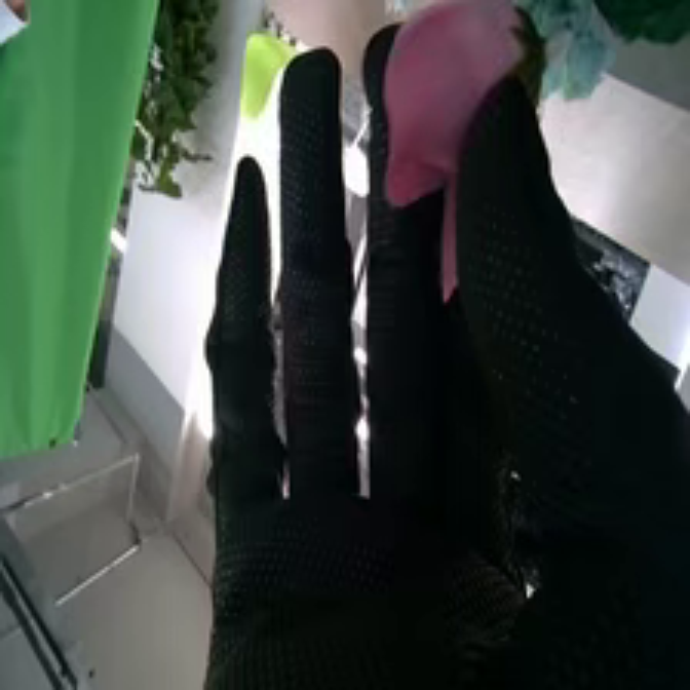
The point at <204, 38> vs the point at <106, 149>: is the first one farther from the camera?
yes
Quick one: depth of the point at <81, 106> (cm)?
around 97.3 centimetres
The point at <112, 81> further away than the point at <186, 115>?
no
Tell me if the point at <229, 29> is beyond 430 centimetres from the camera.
no
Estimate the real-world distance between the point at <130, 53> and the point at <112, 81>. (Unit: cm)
around 7.0 centimetres
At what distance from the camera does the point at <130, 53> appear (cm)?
around 97.2 centimetres
